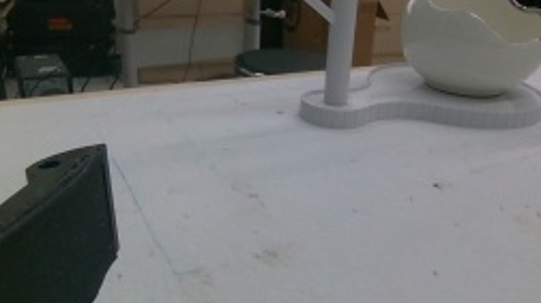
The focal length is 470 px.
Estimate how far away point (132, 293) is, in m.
0.190
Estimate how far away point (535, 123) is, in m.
0.412
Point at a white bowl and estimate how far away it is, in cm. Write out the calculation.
Pixel: (477, 37)
Endpoints: (406, 6), (531, 73)
Span in pixels = √((531 - 406)² + (73 - 6)²) = 142 px
Physical span ≈ 12.5 cm
Distance from the camera = focal length × physical span / span in pixels = 470 × 12.5 / 142 = 41.4 cm
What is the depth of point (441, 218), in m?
0.259
